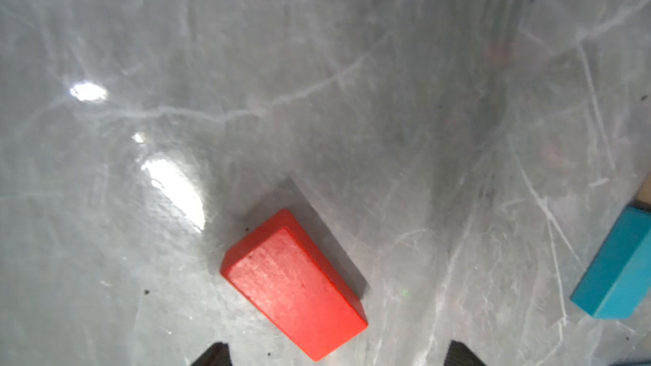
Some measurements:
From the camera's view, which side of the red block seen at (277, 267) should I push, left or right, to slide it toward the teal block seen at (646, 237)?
Left

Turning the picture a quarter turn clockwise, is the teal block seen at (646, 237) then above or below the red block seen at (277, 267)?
Below

